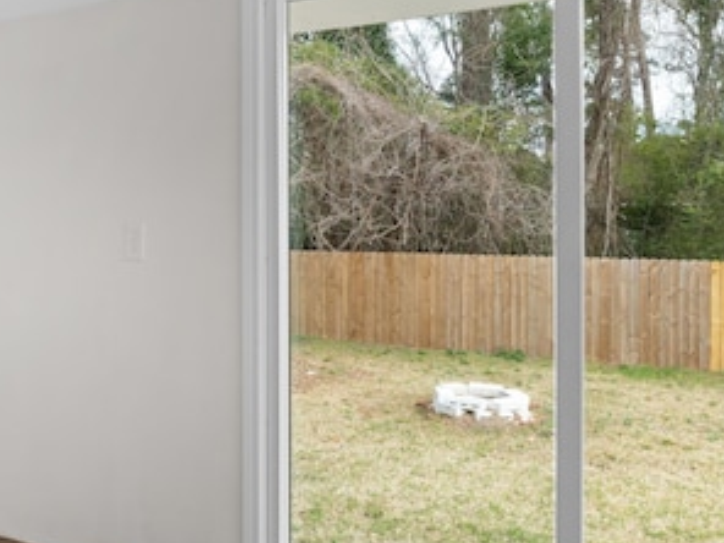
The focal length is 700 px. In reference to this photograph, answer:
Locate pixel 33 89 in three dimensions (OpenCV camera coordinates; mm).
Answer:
(-1208, -669, 2429)

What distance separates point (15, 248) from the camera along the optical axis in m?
2.51

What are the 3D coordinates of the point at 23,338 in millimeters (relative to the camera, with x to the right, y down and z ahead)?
(-1268, 248, 2521)

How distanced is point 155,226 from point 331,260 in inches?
24.1

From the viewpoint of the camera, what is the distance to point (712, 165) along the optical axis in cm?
179

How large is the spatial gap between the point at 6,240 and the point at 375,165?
4.75 feet

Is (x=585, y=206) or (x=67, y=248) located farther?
(x=67, y=248)

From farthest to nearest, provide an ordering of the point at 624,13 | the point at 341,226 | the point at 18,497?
the point at 18,497 > the point at 341,226 > the point at 624,13

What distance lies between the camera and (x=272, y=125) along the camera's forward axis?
7.02ft

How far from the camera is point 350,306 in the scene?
2.16m

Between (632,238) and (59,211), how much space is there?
1.86 m

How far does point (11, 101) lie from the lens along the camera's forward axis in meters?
2.47

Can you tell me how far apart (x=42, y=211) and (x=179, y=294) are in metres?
0.66

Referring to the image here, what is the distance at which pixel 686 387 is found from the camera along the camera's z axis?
73.1 inches

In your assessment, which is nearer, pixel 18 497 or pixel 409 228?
pixel 409 228

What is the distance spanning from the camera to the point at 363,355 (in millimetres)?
2166

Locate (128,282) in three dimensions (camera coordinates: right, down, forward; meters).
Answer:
(-0.80, 0.03, 2.34)

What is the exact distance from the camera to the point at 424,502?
7.00 ft

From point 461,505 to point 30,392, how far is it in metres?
1.58

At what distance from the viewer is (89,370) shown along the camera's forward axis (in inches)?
95.0

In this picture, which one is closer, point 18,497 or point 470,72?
point 470,72

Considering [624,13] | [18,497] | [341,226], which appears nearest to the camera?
[624,13]

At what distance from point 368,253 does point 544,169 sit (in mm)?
555
